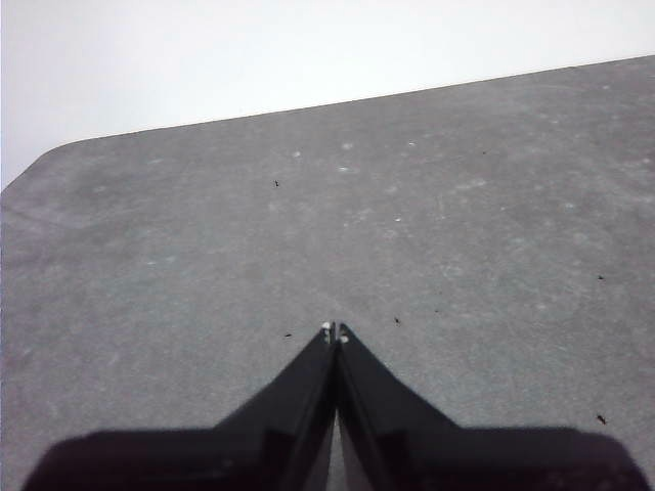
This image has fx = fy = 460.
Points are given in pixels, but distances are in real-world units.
Operator: Pixel x=403, y=177 and pixel x=317, y=239: distance?
Robot: They're about 5.6 in apart.
Operator: Pixel x=253, y=54 and pixel x=478, y=344: distance?
Robot: They're about 23.1 in apart.
Operator: Pixel x=348, y=429 and pixel x=479, y=98: distance?
Robot: They're about 26.9 in apart.
Operator: Estimate how far from the lens pixel x=479, y=98 is.
Robot: Estimated at 27.5 in.
Operator: Please determine whether pixel x=403, y=177 is closer to the camera than pixel x=317, y=239. (Y/N)
Robot: N.
Operator: What's the distance to pixel x=478, y=344 from the camera position?
Robot: 11.3 in from the camera.
